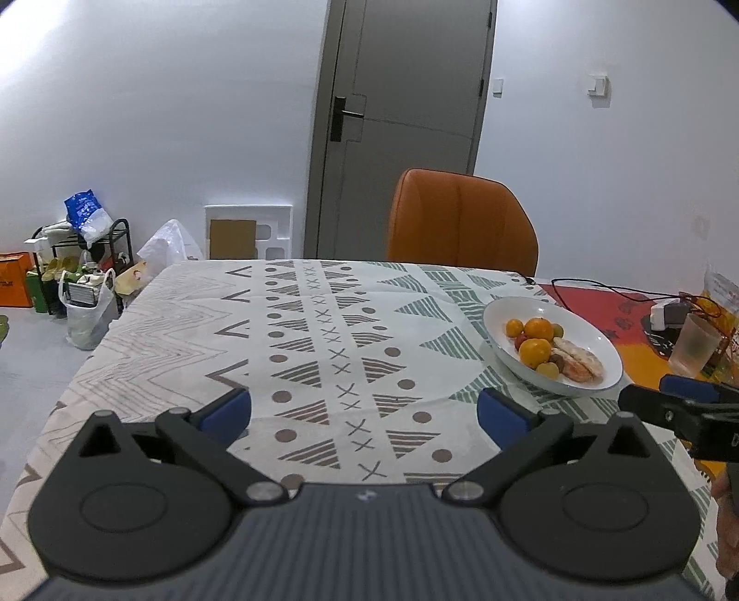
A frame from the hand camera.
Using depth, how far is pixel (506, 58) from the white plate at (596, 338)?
64.5 in
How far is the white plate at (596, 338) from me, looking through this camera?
16.3 in
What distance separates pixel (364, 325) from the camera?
16.8 in
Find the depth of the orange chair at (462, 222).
35.8 in
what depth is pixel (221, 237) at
63.7 in
